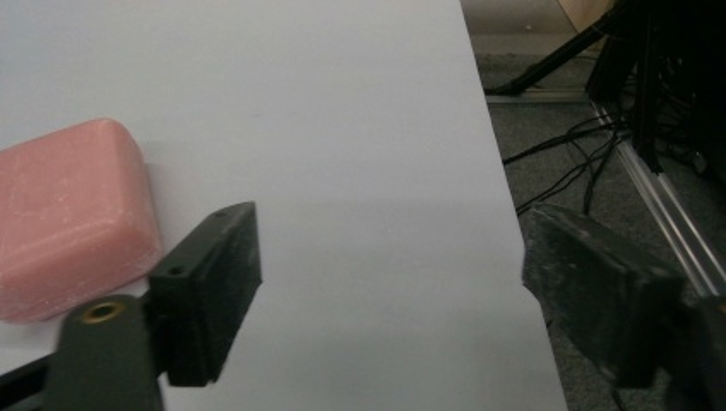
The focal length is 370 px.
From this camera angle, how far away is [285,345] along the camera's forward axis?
0.117 metres

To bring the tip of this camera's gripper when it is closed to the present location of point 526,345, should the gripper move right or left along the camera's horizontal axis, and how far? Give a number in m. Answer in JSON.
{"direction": "right", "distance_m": 0.041}

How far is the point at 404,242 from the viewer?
0.138 metres

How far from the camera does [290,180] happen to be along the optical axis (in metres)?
0.165

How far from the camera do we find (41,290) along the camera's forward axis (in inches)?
4.56

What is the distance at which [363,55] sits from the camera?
9.02 inches

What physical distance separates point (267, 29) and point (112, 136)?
0.156m

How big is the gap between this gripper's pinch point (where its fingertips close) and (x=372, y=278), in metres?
0.026

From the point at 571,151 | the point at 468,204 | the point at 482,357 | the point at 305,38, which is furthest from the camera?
the point at 571,151

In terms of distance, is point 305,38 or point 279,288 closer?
point 279,288

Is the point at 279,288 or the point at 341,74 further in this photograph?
the point at 341,74

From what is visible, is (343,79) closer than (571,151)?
Yes

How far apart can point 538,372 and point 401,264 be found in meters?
0.053

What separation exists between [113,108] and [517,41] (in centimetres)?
128.4

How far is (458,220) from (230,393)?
3.80 inches

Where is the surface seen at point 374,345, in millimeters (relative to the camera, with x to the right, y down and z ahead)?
(4, 43, 115)

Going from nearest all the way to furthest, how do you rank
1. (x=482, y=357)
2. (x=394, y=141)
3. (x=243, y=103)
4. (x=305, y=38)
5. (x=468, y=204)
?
(x=482, y=357) < (x=468, y=204) < (x=394, y=141) < (x=243, y=103) < (x=305, y=38)

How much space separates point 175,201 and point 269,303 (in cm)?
7.1

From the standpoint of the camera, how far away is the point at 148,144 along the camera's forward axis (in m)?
0.191

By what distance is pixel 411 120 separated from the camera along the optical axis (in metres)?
0.184

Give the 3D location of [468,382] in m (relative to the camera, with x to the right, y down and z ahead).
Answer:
(0.030, 0.051, 0.106)

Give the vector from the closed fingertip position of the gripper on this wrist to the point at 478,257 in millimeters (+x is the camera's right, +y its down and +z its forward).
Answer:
(32, 12, 20)

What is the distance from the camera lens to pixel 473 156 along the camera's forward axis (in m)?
0.164

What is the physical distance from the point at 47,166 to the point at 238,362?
0.107 metres

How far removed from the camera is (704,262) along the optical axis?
2.536ft

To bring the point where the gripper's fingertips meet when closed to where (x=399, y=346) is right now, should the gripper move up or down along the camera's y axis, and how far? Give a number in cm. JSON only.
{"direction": "down", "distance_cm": 3.7}

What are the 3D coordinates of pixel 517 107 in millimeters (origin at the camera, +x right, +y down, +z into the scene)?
(456, -288, 1088)
